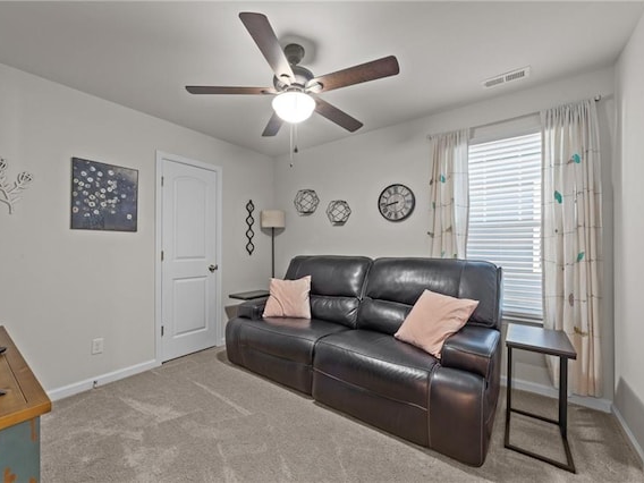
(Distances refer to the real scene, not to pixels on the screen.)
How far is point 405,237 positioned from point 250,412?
2216 millimetres

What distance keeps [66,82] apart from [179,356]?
2.74 metres

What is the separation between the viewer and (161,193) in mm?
3252

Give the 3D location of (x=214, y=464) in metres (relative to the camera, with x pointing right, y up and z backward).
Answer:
(-0.60, -1.25, -1.77)

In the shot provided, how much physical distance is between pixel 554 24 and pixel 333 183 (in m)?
2.50

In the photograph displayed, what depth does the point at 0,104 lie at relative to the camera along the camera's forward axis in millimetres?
2236

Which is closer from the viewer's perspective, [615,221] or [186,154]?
[615,221]

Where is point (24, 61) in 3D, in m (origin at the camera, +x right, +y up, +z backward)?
(-2.12, 1.28, -2.21)

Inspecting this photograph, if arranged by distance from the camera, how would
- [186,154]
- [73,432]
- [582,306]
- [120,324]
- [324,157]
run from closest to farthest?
1. [73,432]
2. [582,306]
3. [120,324]
4. [186,154]
5. [324,157]

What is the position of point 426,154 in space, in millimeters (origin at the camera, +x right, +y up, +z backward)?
(1066, 886, -3285)

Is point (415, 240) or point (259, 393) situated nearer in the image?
point (259, 393)

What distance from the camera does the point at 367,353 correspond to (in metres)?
2.19

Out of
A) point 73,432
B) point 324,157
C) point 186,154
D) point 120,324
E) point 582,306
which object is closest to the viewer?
point 73,432

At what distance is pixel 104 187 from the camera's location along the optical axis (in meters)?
2.79

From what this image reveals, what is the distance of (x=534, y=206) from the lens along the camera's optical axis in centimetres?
271

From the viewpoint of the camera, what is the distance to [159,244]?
3238mm

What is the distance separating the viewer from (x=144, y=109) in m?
3.01

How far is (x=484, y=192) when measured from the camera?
2.95 meters

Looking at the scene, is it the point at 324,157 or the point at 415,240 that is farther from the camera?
the point at 324,157

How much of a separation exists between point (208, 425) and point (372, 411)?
43.7 inches

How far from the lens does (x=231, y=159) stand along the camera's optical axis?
4014 mm

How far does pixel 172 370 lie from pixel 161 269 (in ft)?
3.31

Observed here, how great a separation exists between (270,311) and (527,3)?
296 cm
